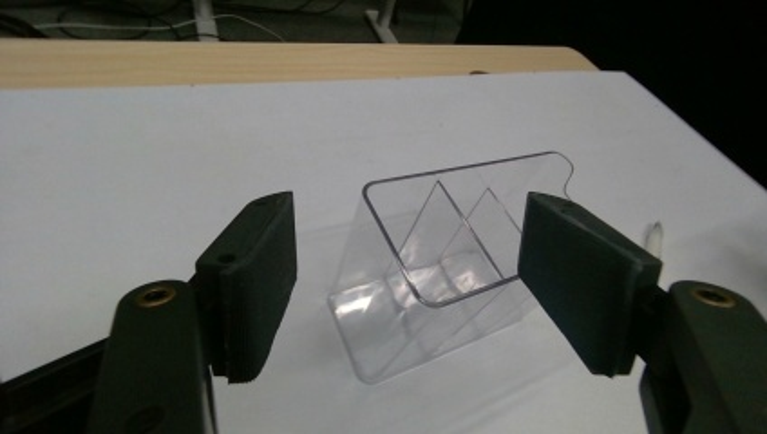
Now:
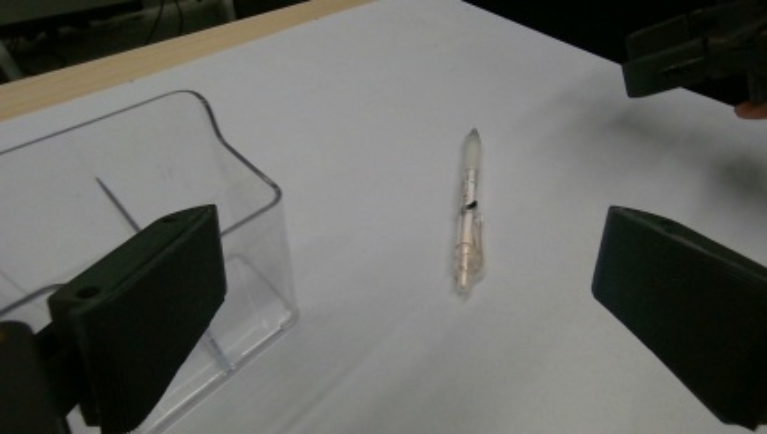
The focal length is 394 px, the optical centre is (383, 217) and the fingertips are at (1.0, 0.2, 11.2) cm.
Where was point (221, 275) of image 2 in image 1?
[623, 288]
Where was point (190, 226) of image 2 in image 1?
[645, 281]
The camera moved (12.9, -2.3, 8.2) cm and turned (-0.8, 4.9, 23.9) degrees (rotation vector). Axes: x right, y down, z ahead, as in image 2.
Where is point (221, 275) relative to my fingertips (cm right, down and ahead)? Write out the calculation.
Same point in image 1: (623, 288)
Lens distortion: small
Without the rotation = (623, 288) rotated by (0.8, -4.9, -23.9) degrees = (586, 188)
Shift in x = 586 - 221 = 365 px
Pixels from centre = 586 - 383 = 203 px
Depth = (focal length · move right - pixels from centre · move ahead) / shift = (394 · 12.9 - 203 · 8.2) / 365 = (5082.6 - 1664.6) / 365 = 3418 / 365 = 9.4 cm
Right of the camera = (x - centre x) · depth / focal length = (221 - 383) · 9.4 / 394 = -3.9 cm
Down from the camera = (y - centre y) · depth / focal length = (275 - 217) · 9.4 / 394 = 1.4 cm
Offset = (right, down, depth) - fingertips = (-3.9, 1.4, 9.4) - (1.0, 0.2, 11.2) = (-4.9, 1.2, -1.8) cm
If I closed now, would that point be between the fingertips? maybe
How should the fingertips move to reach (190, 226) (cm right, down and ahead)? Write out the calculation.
Same point in image 1: (645, 281)
Lens distortion: small
Without the rotation = (645, 281) rotated by (0.8, -4.9, -23.9) degrees = (602, 173)
Shift in x = 602 - 190 = 412 px
Pixels from centre = 602 - 383 = 219 px
Depth = (focal length · move right - pixels from centre · move ahead) / shift = (394 · 12.9 - 219 · 8.2) / 412 = (5082.6 - 1795.8) / 412 = 3286.8 / 412 = 8.0 cm
Right of the camera = (x - centre x) · depth / focal length = (190 - 383) · 8.0 / 394 = -3.9 cm
Down from the camera = (y - centre y) · depth / focal length = (226 - 217) · 8.0 / 394 = 0.2 cm
Offset = (right, down, depth) - fingertips = (-3.9, 0.2, 8.0) - (1.0, 0.2, 11.2) = (-4.9, 0.0, -3.2) cm
If I closed now, would that point be between the fingertips? maybe
